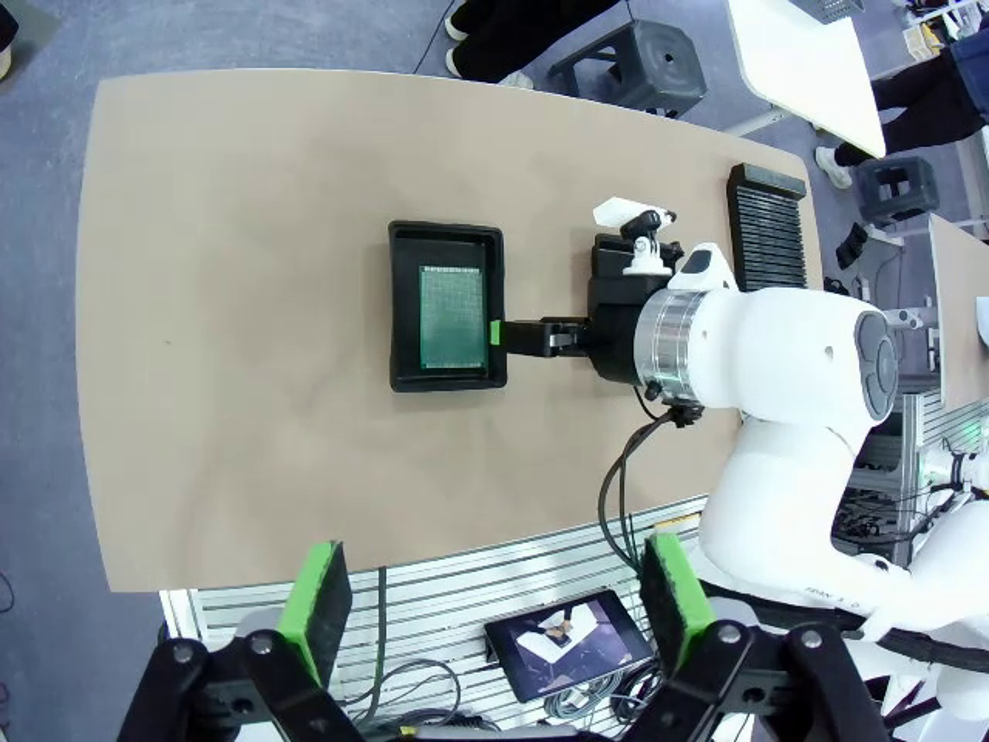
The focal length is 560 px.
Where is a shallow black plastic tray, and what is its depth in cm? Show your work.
Pixel: (421, 243)
Endpoints: (448, 224), (448, 390)
Span in the image = 390 − 224 = 166 px
True span ≈ 19.1 cm
Distance from the camera = focal length × true span / span in the image = 560 × 19.1 / 166 = 64.4 cm
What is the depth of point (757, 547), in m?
0.333
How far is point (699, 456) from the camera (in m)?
0.821
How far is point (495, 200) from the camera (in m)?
0.675
